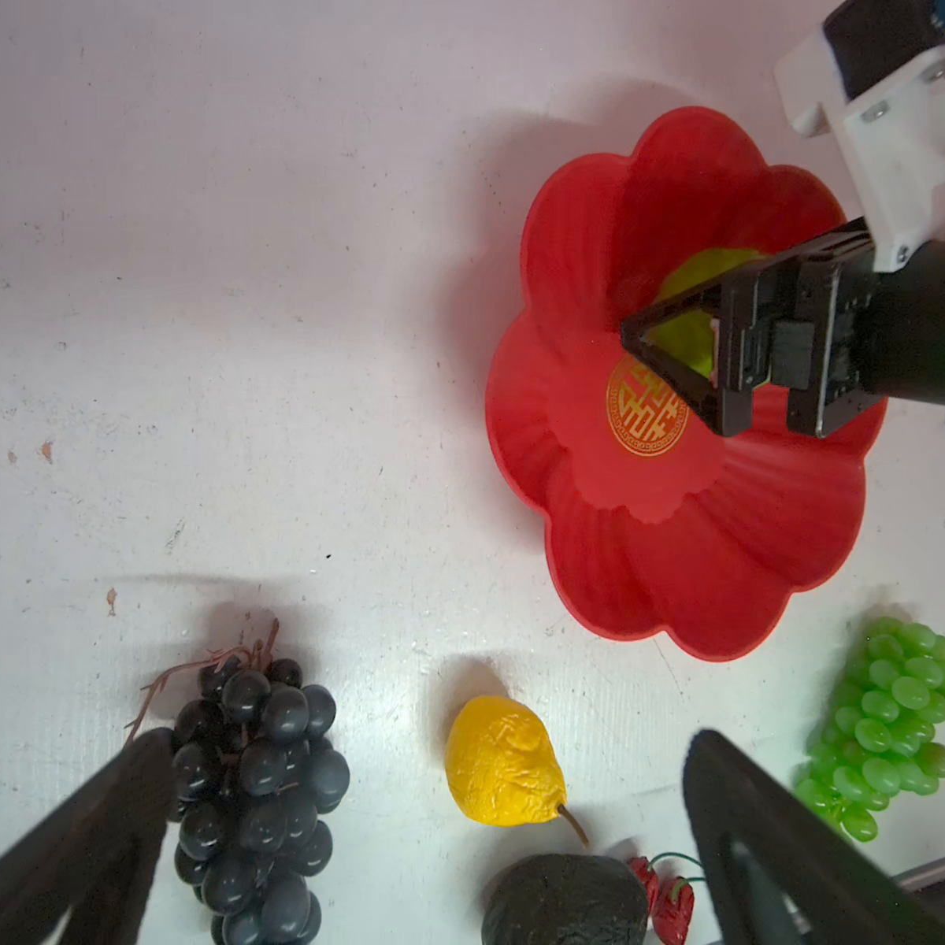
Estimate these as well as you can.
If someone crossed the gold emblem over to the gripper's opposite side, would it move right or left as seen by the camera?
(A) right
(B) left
(B) left
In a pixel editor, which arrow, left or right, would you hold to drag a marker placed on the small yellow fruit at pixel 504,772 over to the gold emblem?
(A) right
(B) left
(A) right
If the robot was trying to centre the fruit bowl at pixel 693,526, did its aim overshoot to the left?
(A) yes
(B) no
(A) yes
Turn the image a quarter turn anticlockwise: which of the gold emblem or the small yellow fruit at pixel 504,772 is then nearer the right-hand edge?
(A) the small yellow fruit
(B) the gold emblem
(A) the small yellow fruit
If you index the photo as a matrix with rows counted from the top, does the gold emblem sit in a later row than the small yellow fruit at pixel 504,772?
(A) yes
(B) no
(B) no
